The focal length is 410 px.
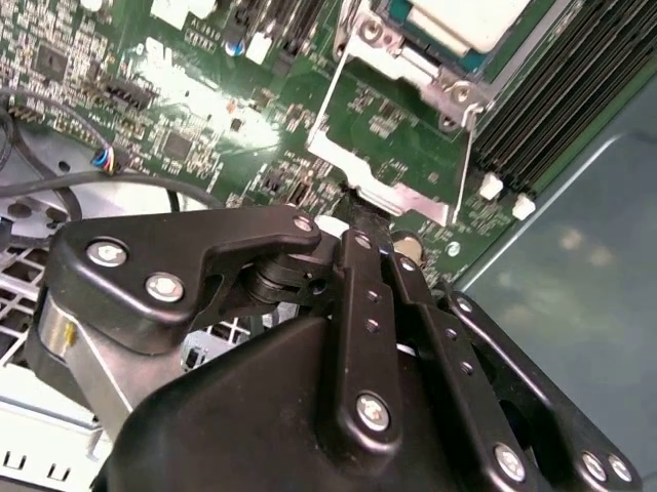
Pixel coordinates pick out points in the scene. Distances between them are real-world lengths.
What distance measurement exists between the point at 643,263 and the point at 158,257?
6.37 inches

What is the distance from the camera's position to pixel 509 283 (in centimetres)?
19.9

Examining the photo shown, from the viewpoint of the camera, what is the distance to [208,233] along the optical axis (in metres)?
0.09

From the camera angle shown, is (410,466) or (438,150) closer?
(410,466)

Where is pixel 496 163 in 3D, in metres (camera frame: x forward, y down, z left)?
(0.187, -0.037, -0.078)

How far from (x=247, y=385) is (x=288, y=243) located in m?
0.05

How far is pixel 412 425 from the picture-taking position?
7.3cm

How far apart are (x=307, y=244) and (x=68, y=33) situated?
0.14m

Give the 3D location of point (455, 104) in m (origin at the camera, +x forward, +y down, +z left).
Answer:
(0.174, -0.060, -0.055)

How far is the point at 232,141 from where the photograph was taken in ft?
0.62

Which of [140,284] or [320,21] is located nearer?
[140,284]

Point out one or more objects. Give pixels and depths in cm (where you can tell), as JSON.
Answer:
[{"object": "chip", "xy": [467, 17], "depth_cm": 15.4}, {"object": "socket", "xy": [422, 68], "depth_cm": 16.6}, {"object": "cover", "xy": [381, 186]}]

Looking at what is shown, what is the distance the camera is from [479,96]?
0.17 meters

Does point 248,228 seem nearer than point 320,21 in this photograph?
Yes

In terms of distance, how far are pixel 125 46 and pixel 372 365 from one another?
0.546ft

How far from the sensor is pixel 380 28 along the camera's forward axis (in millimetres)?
157

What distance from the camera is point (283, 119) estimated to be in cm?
18.3

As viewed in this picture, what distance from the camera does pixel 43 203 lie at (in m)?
0.22
